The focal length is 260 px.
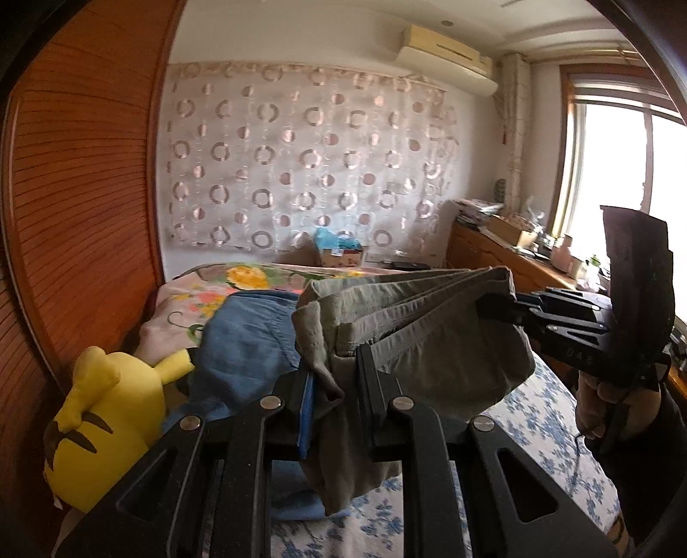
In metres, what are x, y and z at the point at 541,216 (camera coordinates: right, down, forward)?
(1.495, -0.531, 1.475)

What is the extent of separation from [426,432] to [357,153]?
75.22 inches

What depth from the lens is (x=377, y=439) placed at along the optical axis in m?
0.064

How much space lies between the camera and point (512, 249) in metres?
1.469

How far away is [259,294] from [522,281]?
1650mm

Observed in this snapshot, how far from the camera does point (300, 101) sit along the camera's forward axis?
145.5cm

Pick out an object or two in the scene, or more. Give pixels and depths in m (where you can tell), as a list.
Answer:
- blue denim garment (239,344): 0.229 m
- bright window (609,171)
- cluttered wooden counter (498,253): 1.575 m
- blue-flowered sheet (541,429): 0.276 m
- air conditioner (447,56)
- yellow plush toy (107,412)

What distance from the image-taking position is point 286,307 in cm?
29.3

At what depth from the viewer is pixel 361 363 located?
99mm

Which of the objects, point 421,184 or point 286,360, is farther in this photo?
point 421,184

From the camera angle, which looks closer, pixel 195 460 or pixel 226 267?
pixel 195 460

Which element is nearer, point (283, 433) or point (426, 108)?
point (283, 433)

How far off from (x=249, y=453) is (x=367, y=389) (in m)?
0.044

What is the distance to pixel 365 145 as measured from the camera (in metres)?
1.671

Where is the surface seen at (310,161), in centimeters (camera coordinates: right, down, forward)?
(-18.0, -87.4, 167.0)

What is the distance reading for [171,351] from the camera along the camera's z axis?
58.4 cm

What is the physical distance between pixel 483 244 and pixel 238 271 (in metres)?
1.643

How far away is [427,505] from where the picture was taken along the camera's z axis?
0.039 m
